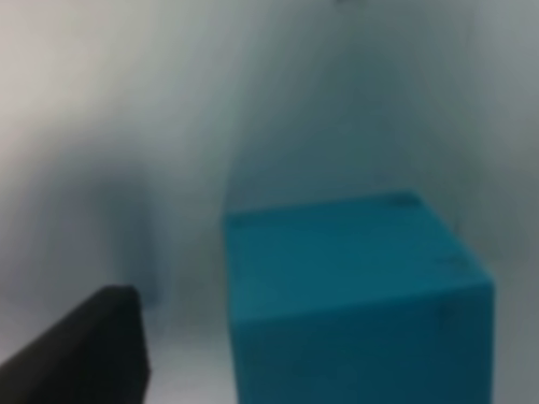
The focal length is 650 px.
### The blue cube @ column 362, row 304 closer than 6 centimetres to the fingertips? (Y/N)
Y

